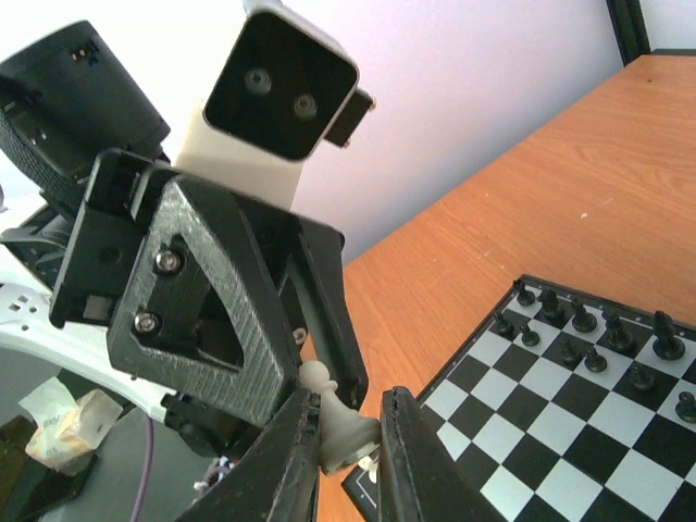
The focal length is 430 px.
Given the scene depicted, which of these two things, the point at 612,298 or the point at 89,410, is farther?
the point at 89,410

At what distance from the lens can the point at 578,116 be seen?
62.7 centimetres

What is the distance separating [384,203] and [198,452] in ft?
1.539

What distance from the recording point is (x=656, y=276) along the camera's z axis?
380 mm

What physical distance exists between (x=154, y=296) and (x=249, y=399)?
0.053 meters

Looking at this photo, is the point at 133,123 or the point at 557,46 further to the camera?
the point at 557,46

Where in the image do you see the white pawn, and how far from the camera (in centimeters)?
(339,431), 8.5 centimeters

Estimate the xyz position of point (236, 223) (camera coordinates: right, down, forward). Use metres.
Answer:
(-0.033, -0.010, 0.125)

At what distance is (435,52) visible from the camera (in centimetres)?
64.0

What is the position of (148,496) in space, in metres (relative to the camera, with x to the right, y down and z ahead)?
(-0.272, 0.325, 0.576)

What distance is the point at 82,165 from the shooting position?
0.619ft

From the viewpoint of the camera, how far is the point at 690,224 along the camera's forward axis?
39.7 cm

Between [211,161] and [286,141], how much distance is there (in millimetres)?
32

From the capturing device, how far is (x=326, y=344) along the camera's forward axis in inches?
4.63

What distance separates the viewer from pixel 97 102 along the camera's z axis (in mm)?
183

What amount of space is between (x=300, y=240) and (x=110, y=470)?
73.3 cm

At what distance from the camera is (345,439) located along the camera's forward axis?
0.085 metres

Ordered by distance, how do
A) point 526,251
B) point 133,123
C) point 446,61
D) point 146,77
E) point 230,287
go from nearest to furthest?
1. point 230,287
2. point 133,123
3. point 526,251
4. point 146,77
5. point 446,61
